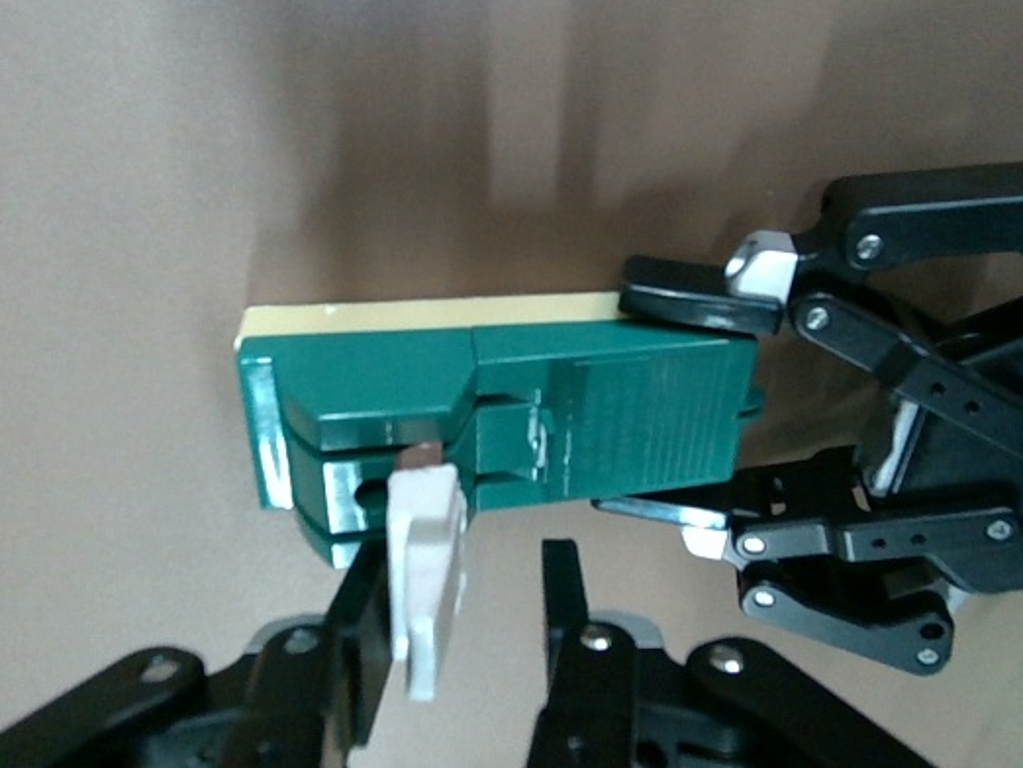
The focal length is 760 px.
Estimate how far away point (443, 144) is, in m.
0.168
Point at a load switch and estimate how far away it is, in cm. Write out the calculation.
Position in the image: (545, 410)
Edges: (251, 439), (750, 418)
Size in the image = √((750 − 251)² + (439 − 418)²) = 499 px
True size ≈ 11.9 cm
Distance = focal length × true size ÷ size in the image = 760 × 11.9 ÷ 499 = 18.1 cm
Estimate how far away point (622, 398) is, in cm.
17.8
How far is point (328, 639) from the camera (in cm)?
11.9
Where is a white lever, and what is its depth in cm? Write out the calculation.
Position in the image: (424, 576)
Edges: (427, 445), (427, 702)
Size in the image = 702 − 445 = 257 px
True size ≈ 4.9 cm
Distance = focal length × true size ÷ size in the image = 760 × 4.9 ÷ 257 = 14.5 cm
